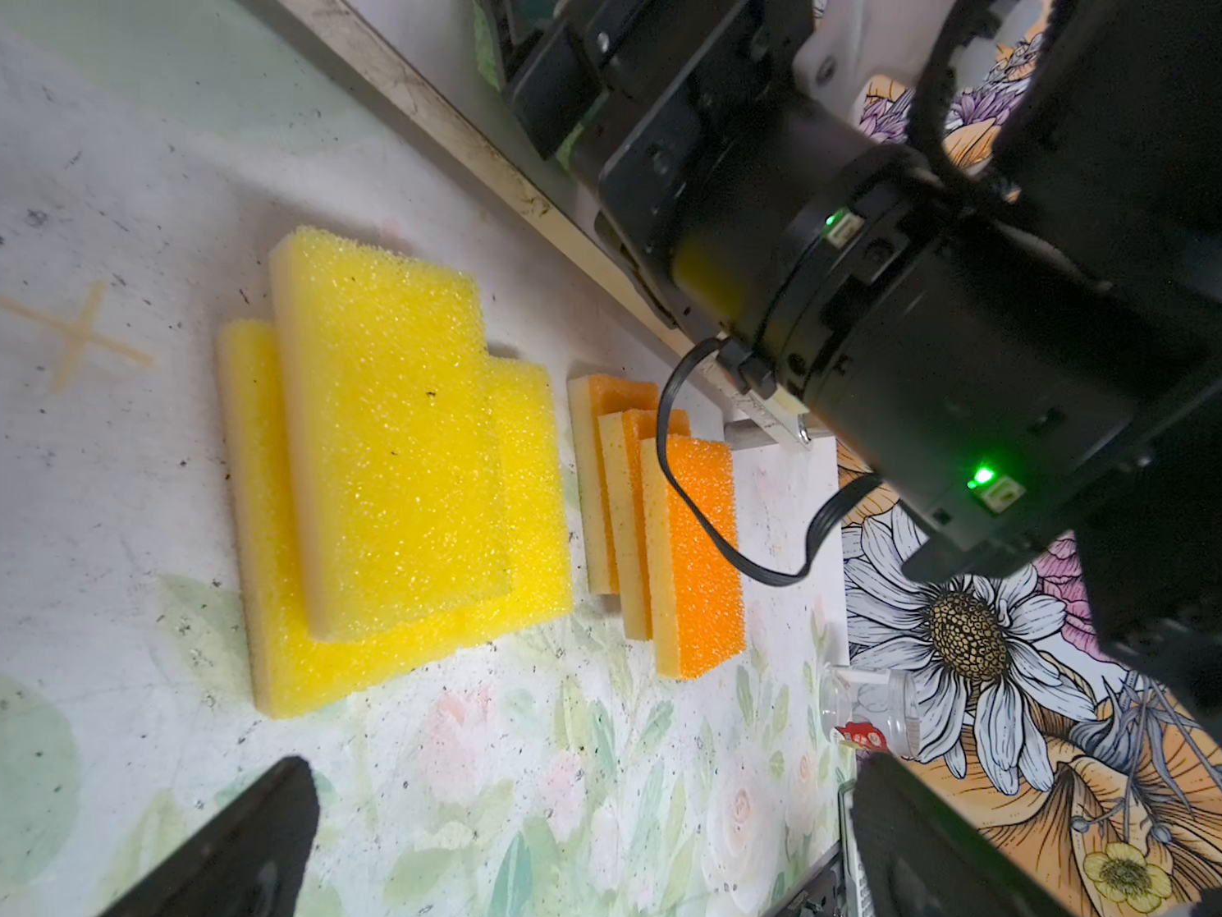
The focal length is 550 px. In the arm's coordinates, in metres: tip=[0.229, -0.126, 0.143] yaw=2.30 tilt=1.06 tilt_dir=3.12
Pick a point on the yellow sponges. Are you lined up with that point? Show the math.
Yellow sponges: pixel (391, 444)
Where the gripper would land if lowered vertically: (276, 717)
Gap right in the picture ≈ 0.014 m
Gap up in the picture ≈ 0.077 m
Picture right, in the arm's axes = (cos(yaw), sin(yaw)) = (cos(2.30), sin(2.30)) = (-0.666, 0.746)
Picture up, in the arm's axes = (-sin(yaw), cos(yaw)) = (-0.746, -0.666)
Move = gap right * picture right + gap up * picture up = 0.014 * (-0.666, 0.746) + 0.077 * (-0.746, -0.666) = (-0.067, -0.041) m
Goal = tip + move = (0.229, -0.126) + (-0.067, -0.041) = (0.162, -0.167) m
Distance to move = sqrt((-0.067)^2 + (-0.041)^2) = 0.079 m
Lined up (within 0.02 m)? 0.079 >= 0.02, so no
